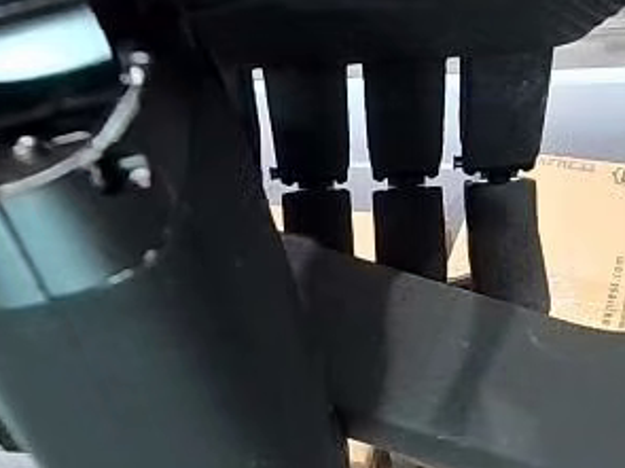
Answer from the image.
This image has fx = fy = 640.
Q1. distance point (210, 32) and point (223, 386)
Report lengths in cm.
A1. Approximately 3.9 cm

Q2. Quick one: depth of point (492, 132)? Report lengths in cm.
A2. Approximately 11.9 cm

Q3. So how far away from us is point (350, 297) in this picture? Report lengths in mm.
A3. Approximately 101 mm

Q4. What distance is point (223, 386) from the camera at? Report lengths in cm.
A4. Approximately 6.7 cm

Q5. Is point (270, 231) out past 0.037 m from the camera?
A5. Yes

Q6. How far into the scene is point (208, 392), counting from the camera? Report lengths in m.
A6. Approximately 0.067 m

